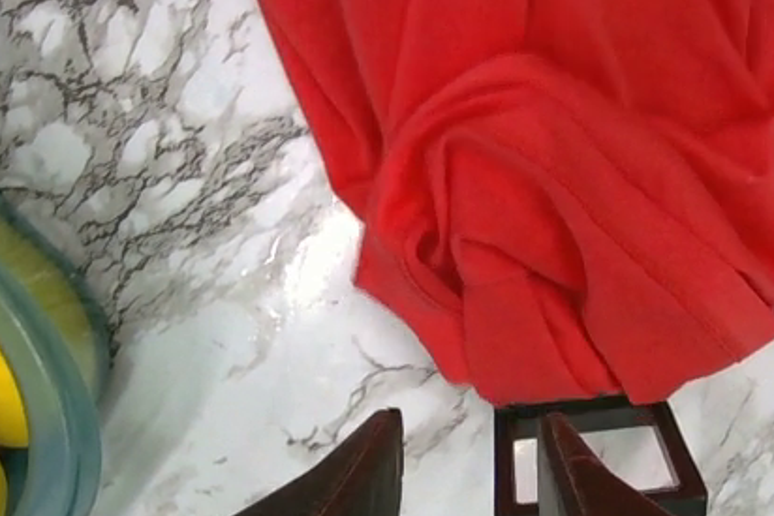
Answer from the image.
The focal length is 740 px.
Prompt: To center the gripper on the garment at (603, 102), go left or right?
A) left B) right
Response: B)

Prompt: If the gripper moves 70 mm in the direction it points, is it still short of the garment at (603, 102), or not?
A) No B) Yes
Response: B)

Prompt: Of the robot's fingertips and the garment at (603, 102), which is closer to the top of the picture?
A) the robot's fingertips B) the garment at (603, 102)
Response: B)

